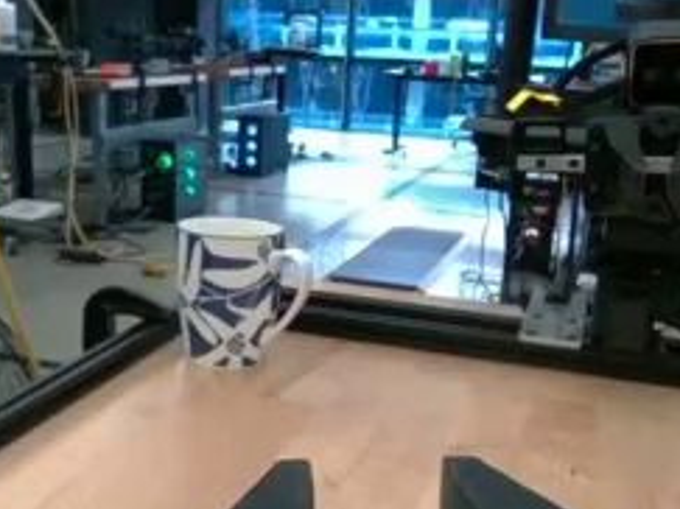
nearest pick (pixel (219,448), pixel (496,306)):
pixel (219,448)
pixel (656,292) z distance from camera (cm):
73.2
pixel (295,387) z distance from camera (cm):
65.3
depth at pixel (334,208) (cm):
474.8
